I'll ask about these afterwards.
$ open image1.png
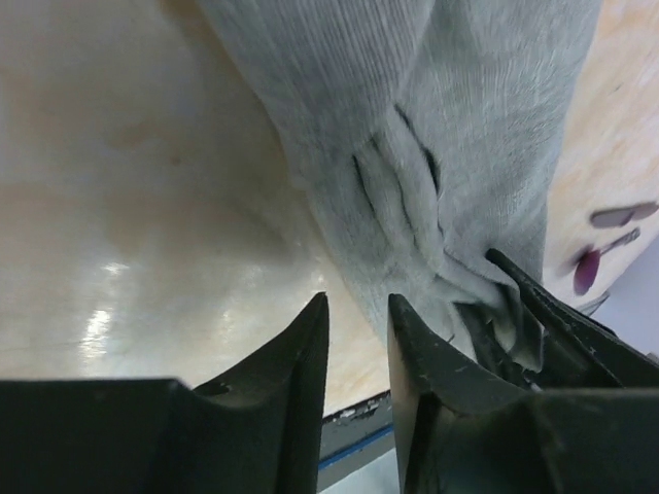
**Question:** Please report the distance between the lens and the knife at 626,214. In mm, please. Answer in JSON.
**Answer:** {"estimate_mm": 393}

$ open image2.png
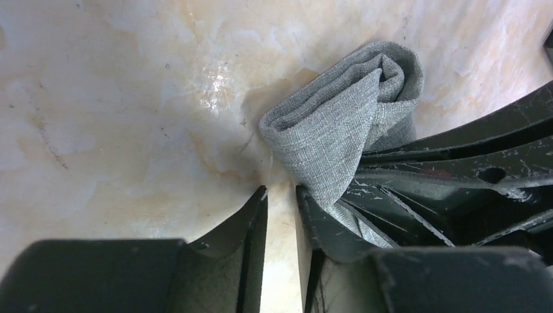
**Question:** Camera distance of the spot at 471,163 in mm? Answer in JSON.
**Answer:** {"estimate_mm": 122}

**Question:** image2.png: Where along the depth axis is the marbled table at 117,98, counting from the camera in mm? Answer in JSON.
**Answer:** {"estimate_mm": 93}

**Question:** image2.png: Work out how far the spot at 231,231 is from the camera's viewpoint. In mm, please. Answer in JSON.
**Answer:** {"estimate_mm": 86}

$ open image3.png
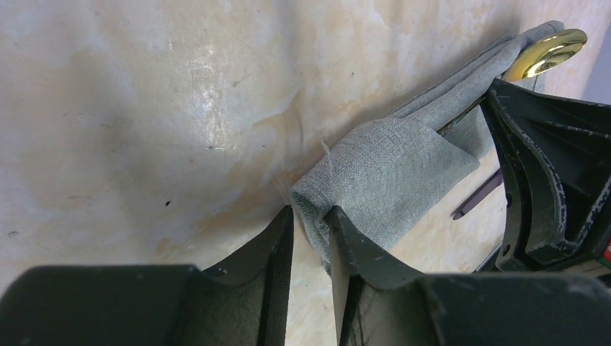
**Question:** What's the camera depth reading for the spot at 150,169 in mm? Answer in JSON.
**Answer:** {"estimate_mm": 102}

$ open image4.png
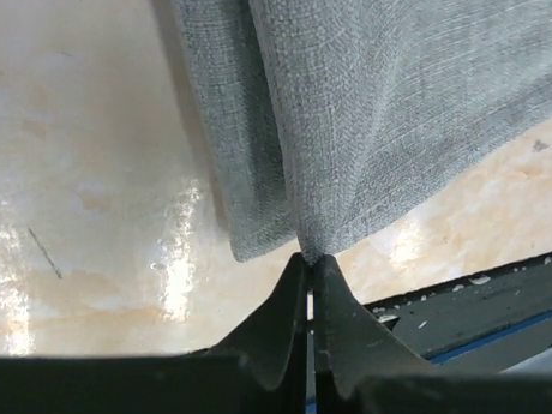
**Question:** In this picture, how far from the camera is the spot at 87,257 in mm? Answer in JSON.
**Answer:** {"estimate_mm": 143}

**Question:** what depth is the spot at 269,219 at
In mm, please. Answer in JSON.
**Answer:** {"estimate_mm": 155}

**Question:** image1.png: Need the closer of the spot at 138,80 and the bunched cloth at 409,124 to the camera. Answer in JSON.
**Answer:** {"estimate": "spot at 138,80"}

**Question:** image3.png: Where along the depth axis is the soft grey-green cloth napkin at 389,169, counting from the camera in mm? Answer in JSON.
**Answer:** {"estimate_mm": 158}

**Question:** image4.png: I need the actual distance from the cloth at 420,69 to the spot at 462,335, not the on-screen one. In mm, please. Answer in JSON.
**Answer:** {"estimate_mm": 208}

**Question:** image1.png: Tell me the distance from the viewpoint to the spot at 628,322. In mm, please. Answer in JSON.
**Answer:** {"estimate_mm": 751}

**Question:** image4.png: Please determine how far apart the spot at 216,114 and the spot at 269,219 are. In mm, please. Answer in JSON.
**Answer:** {"estimate_mm": 40}

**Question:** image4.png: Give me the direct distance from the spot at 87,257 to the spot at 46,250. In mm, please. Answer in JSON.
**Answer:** {"estimate_mm": 11}

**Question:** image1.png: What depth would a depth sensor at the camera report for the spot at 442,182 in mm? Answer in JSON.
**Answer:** {"estimate_mm": 147}

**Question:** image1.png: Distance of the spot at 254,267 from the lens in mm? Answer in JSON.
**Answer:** {"estimate_mm": 136}

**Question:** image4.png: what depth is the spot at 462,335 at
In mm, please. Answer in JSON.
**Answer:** {"estimate_mm": 305}

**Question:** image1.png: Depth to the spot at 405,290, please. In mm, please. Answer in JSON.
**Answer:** {"estimate_mm": 180}

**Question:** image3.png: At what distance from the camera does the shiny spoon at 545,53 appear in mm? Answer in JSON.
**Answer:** {"estimate_mm": 221}

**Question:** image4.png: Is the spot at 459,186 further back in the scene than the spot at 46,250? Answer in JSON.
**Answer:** {"estimate": true}

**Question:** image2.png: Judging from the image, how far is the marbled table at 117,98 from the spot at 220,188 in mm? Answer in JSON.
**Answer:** {"estimate_mm": 60}

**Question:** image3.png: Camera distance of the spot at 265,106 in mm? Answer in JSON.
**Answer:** {"estimate_mm": 123}

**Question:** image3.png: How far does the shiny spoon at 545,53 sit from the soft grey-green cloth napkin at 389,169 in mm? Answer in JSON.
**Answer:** {"estimate_mm": 166}

